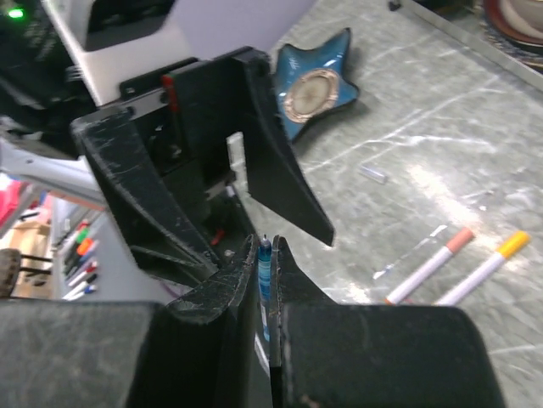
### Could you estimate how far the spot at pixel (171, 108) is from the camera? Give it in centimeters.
Depth: 17.9 cm.

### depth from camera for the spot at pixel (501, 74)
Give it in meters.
Depth: 0.402 m.

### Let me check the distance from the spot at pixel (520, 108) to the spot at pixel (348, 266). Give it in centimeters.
I get 27.0 cm.

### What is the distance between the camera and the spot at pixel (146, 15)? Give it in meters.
Roughly 0.151 m.

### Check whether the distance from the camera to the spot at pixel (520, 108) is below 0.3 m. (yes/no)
no

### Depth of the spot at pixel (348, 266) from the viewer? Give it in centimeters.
Estimated at 42.7 cm.

